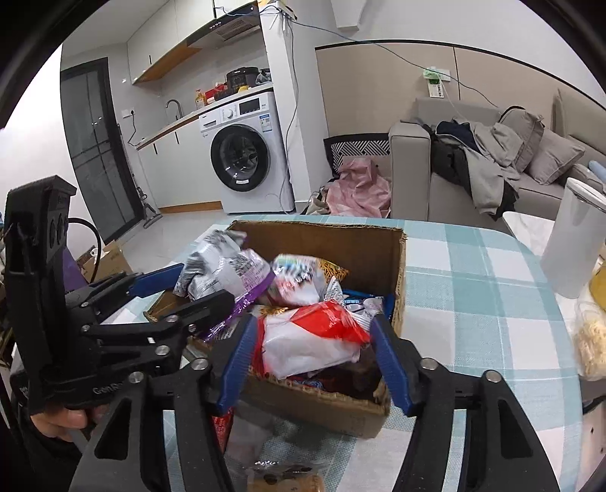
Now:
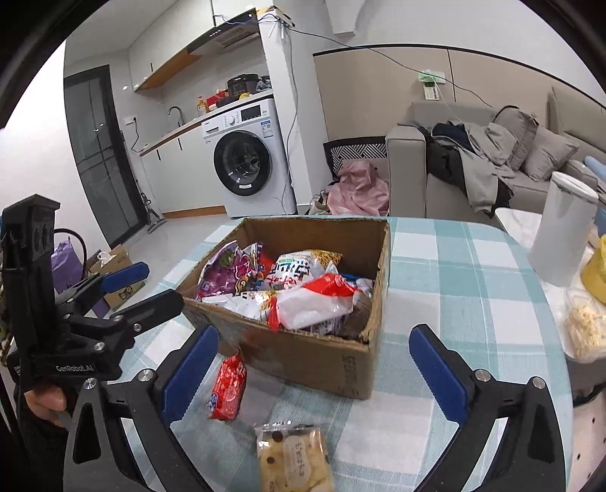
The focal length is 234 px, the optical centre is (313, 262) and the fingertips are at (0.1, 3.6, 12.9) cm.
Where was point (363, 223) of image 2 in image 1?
[373, 232]
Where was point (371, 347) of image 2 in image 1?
[387, 408]
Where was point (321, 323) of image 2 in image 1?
[319, 368]
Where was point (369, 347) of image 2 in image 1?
[385, 407]
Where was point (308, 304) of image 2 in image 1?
[303, 346]
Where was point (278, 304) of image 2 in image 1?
[264, 345]
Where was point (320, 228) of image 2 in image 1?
[322, 236]
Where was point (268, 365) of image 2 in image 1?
[259, 398]
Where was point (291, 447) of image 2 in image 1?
[285, 490]
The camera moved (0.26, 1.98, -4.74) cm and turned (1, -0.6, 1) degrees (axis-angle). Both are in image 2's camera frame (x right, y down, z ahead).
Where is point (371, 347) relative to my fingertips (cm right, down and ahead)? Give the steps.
In image 1: (387, 408)
Lens distortion: too large to triangulate
Estimated depth ≈ 14.5 cm
Right of the camera ≈ 3.8 cm
Down from the camera ≈ 5.7 cm
Offset = (right, down, depth) - fingertips = (3.8, 5.7, 14.5) - (0.1, 3.6, 12.9) = (3.7, 2.1, 1.6) cm
Is that point where the fingertips would close? no
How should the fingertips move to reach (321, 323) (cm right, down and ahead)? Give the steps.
In image 1: (319, 368)
Lens distortion: too large to triangulate
Estimated depth ≈ 17.7 cm
Right of the camera = (x - centre x) * depth / focal length = (321 - 313) * 17.7 / 234 = 0.6 cm
Down from the camera = (y - centre y) * depth / focal length = (323 - 262) * 17.7 / 234 = 4.6 cm
Offset = (right, down, depth) - fingertips = (0.6, 4.6, 17.7) - (0.1, 3.6, 12.9) = (0.5, 1.0, 4.8) cm
Is that point where the fingertips would close? no
